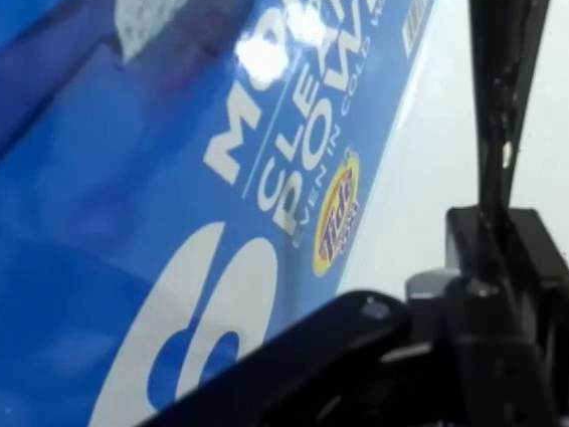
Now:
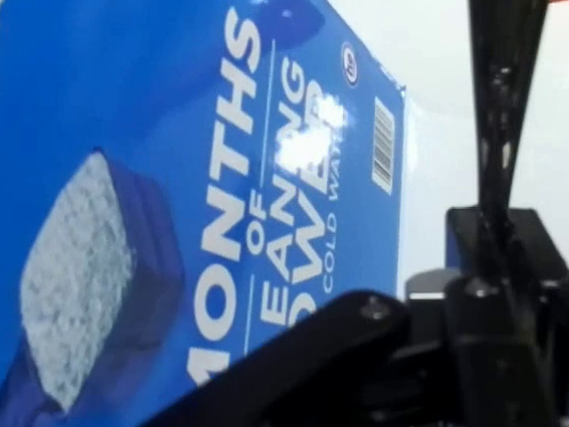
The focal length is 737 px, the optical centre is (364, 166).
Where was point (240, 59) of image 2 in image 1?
out of view
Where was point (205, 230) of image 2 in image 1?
out of view
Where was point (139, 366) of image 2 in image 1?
[192, 65]
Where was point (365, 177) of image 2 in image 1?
[397, 28]
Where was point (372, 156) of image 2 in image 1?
[408, 10]
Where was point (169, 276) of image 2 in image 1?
out of view
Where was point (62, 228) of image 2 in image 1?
out of view
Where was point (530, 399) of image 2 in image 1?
on the gripper
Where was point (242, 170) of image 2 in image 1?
out of view
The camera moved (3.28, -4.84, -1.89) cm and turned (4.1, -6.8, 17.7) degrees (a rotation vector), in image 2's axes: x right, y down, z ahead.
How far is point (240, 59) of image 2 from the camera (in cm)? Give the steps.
In image 1: out of view, so can't triangulate
Depth by eye ≈ 22.6 cm
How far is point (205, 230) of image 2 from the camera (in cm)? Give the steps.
In image 1: out of view, so can't triangulate
Depth by eye ≈ 20.2 cm
